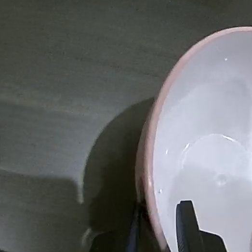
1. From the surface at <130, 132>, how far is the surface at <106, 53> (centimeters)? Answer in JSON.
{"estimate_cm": 7.0}
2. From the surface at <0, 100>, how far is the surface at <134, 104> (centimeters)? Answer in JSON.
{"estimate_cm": 10.9}
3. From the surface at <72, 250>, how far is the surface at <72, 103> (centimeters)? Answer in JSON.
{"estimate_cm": 11.4}
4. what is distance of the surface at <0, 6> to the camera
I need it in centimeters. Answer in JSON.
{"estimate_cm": 23.4}
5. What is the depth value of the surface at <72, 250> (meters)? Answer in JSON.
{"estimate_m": 0.208}
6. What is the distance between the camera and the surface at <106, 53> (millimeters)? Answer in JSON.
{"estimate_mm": 245}
